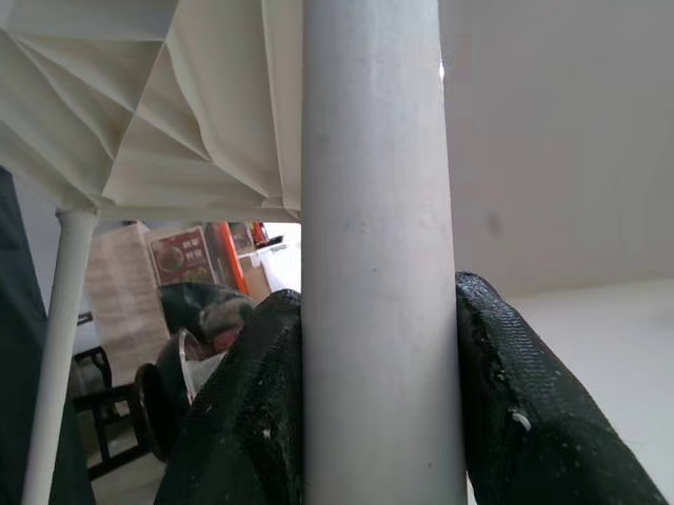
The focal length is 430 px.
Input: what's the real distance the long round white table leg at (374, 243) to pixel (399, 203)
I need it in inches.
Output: 0.3 inches
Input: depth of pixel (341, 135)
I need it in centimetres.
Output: 7.5 centimetres
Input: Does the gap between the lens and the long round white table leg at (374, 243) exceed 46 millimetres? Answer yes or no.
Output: yes
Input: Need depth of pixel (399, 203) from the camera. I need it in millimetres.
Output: 74 millimetres
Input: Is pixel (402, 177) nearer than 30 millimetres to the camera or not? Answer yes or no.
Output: no
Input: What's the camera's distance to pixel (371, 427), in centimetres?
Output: 6.8 centimetres
